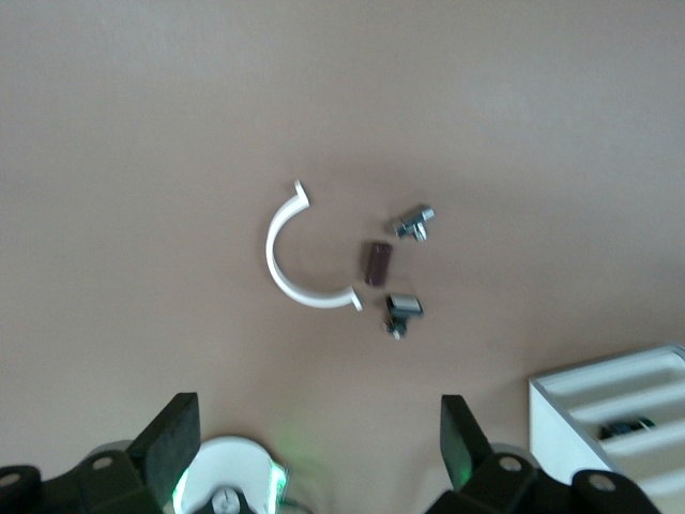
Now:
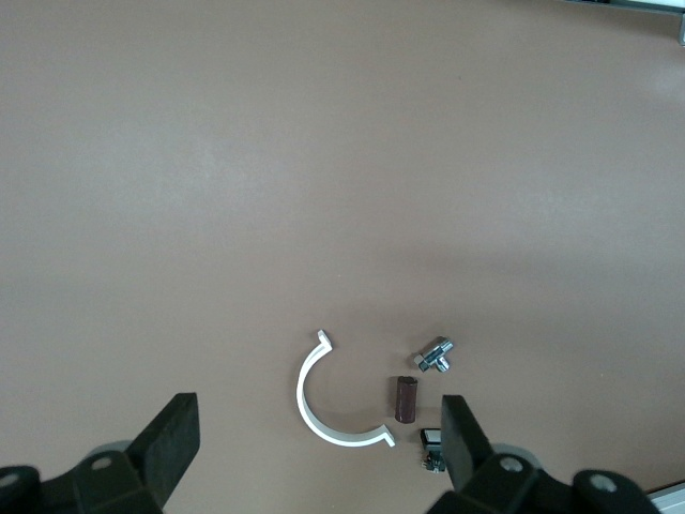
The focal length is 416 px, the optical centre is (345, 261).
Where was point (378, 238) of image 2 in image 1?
[373, 84]
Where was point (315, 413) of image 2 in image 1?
[283, 271]
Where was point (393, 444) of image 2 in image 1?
[360, 309]
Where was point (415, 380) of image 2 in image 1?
[391, 247]
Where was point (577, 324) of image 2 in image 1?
[557, 207]
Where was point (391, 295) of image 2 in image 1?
[378, 152]
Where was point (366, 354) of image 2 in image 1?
[343, 215]
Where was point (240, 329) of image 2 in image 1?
[207, 172]
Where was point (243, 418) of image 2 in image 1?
[206, 269]
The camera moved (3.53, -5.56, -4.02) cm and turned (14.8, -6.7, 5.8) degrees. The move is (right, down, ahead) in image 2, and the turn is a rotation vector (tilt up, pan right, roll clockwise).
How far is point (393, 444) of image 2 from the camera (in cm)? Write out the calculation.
Same point in image 1: (360, 309)
Lens distortion: small
Corrected for the turn = (360, 309) rotated by (-14.8, 6.7, -5.8) degrees = (423, 421)
Disparity in x = 423 - 393 = 30 px
Pixels from centre = 423 - 345 = 78 px
Depth = (focal length × move right - pixels from centre × move ahead) / disparity = (416 × 3.53 - 78 × (-4.02)) / 30 = (1468.48 - (-313.56)) / 30 = 1782.04 / 30 = 59.4 cm
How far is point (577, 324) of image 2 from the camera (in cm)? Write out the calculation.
Same point in image 1: (557, 207)
Lens distortion: small
Corrected for the turn = (557, 207) rotated by (-14.8, 6.7, -5.8) degrees = (619, 290)
Disparity in x = 619 - 577 = 42 px
Pixels from centre = 619 - 345 = 274 px
Depth = (focal length × move right - pixels from centre × move ahead) / disparity = (416 × 3.53 - 274 × (-4.02)) / 42 = (1468.48 - (-1101.48)) / 42 = 2569.96 / 42 = 61.2 cm
